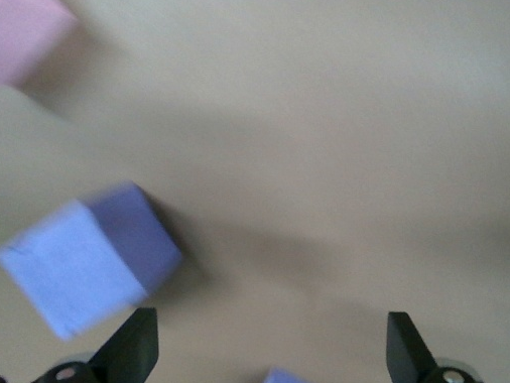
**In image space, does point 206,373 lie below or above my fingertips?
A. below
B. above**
A

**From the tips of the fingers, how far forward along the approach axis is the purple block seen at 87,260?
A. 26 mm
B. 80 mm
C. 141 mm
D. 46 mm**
D

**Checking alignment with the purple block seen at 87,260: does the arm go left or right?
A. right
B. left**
B

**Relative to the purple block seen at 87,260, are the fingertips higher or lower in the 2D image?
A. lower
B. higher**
A

